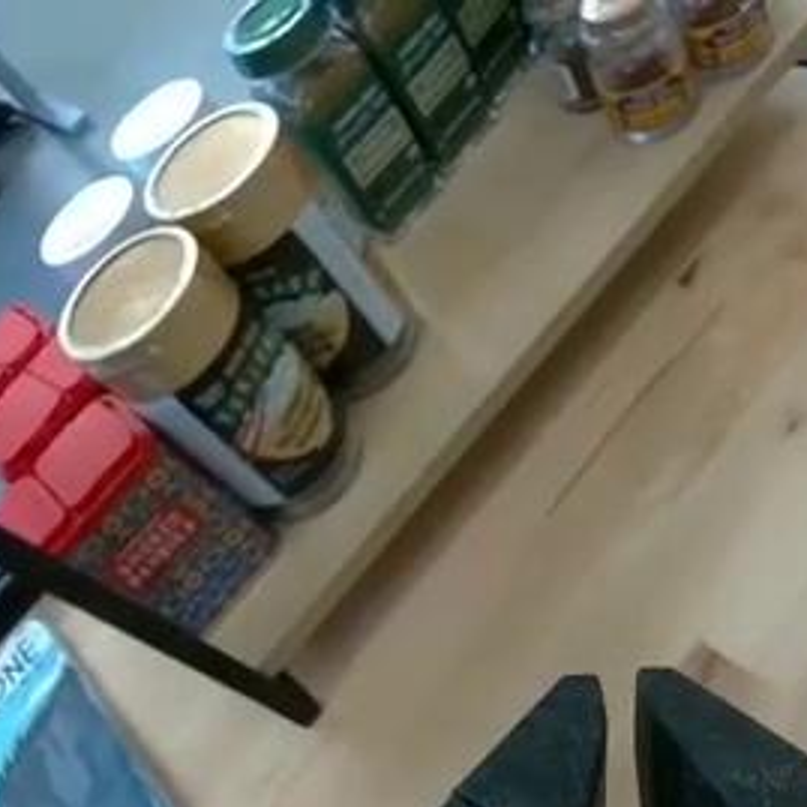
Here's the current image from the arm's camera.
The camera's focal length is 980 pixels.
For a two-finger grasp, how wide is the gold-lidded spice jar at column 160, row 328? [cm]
5.3
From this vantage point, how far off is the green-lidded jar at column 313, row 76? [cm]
40.5
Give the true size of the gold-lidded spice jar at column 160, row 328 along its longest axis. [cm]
12.2
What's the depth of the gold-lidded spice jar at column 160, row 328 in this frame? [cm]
31.4
